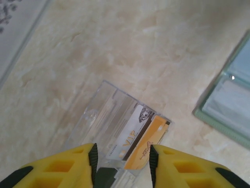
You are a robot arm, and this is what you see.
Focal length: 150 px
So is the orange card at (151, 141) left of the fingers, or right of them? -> right
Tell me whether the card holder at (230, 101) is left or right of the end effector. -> right
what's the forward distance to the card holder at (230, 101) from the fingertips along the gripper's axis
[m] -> roughly 0.129 m
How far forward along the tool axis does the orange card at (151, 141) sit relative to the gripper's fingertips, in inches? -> roughly 4.3 in
